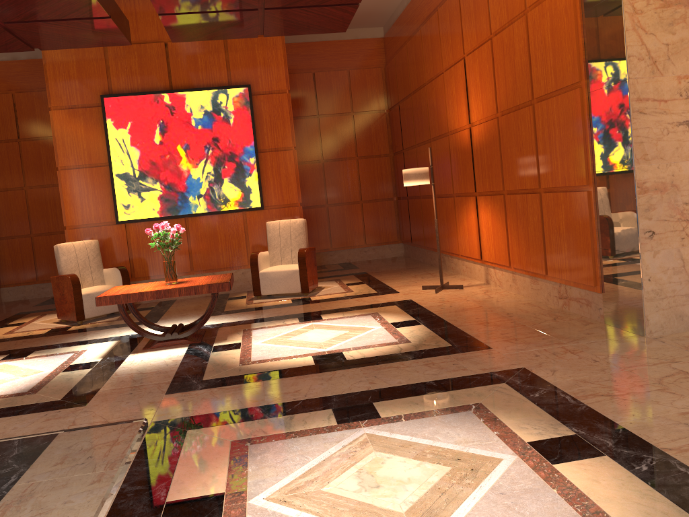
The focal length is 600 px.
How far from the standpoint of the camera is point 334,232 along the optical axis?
10787 mm

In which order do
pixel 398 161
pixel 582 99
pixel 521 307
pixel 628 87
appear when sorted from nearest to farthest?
1. pixel 628 87
2. pixel 582 99
3. pixel 521 307
4. pixel 398 161

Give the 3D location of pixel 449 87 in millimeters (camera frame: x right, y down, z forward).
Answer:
(1318, -1849, 7512)

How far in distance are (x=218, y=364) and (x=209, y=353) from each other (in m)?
0.40

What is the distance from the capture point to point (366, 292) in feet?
24.0

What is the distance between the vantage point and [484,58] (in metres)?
6.32

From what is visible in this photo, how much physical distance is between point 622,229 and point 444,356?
5.20 ft

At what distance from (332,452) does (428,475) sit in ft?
1.70

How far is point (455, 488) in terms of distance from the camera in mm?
2355

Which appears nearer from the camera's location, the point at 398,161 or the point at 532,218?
the point at 532,218

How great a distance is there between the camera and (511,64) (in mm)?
5718

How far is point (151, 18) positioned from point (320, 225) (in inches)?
174

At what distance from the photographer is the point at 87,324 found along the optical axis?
7.04 meters

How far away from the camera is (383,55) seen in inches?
425

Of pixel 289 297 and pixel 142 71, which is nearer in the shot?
pixel 289 297

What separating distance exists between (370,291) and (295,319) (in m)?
1.56

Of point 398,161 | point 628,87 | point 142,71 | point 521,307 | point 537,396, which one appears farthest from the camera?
point 398,161

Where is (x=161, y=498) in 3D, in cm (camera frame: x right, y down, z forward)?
(-77, 111, 251)

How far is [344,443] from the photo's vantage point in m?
2.88

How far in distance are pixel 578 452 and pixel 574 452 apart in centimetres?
2

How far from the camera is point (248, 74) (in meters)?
8.30

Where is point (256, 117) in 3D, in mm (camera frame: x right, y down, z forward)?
(-1238, -1639, 8345)

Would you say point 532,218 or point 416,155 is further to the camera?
point 416,155
